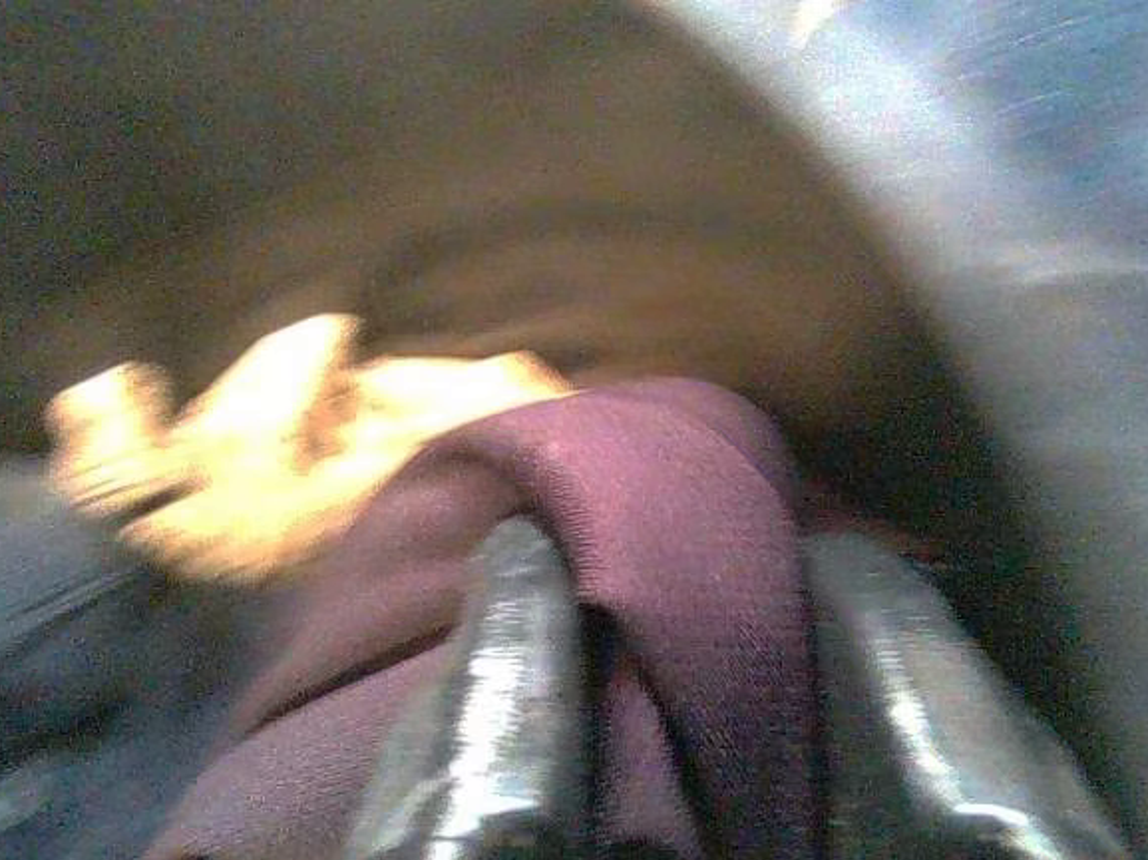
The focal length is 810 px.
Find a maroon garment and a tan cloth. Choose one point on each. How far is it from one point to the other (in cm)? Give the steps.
Maroon garment: pixel (651, 518), depth ≈ 8.2 cm
Tan cloth: pixel (273, 448), depth ≈ 22.4 cm
Difference in the image plane ≈ 9.7 cm
Depth difference = 22.4 − 8.2 = 14.2 cm
Distance = √(difference in the image plane² + depth difference²) = √(9.7² + 14.2²) = 17.2 cm
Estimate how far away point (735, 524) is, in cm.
8.6
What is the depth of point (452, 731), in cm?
6.4
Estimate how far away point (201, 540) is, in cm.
21.8
